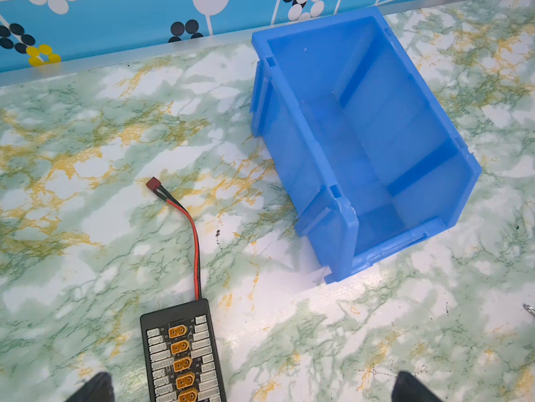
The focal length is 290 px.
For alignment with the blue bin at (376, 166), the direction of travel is right.
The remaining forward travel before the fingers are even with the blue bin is 31.2 cm.
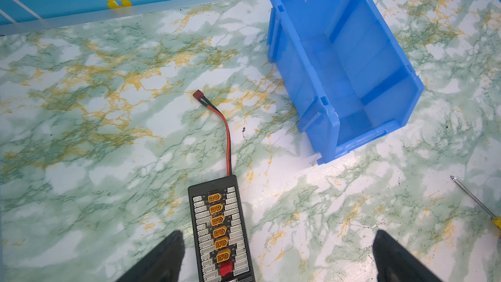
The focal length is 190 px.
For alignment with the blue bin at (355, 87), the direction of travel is right.
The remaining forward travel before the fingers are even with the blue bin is 30.9 cm.
